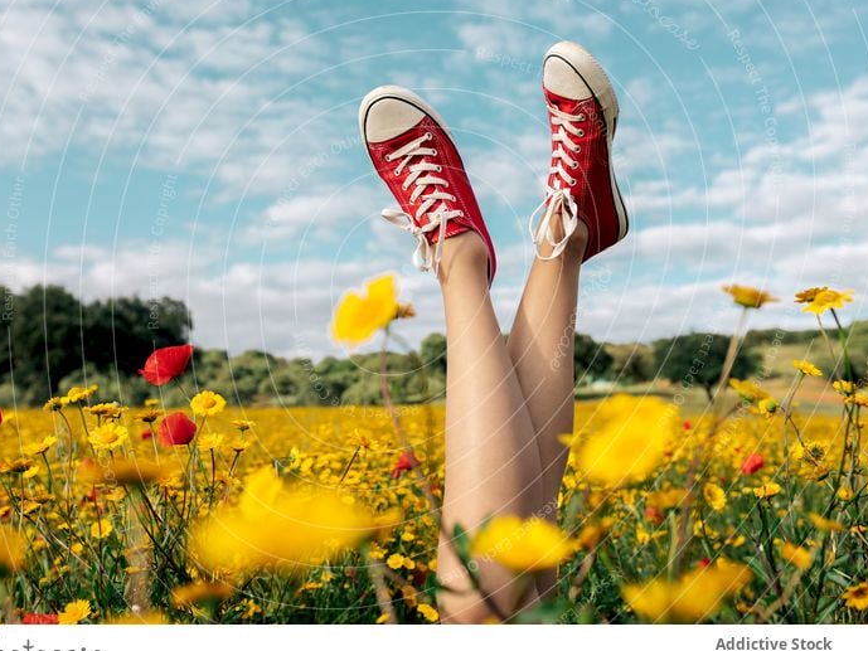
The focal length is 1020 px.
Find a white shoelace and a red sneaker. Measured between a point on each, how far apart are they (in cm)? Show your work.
White shoelace: at (559, 184), depth ≈ 103.8 cm
Red sneaker: at (580, 152), depth ≈ 105.0 cm
Difference across the image ≈ 4.1 cm
Depth difference = 105.0 − 103.8 = 1.2 cm
Distance = √(difference across the image² + depth difference²) = √(4.1² + 1.2²) = 4.3 cm
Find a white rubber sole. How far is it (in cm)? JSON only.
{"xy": [604, 101], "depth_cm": 104.4}
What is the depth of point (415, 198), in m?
1.051
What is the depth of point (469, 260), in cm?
94.7
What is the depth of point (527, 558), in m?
0.525
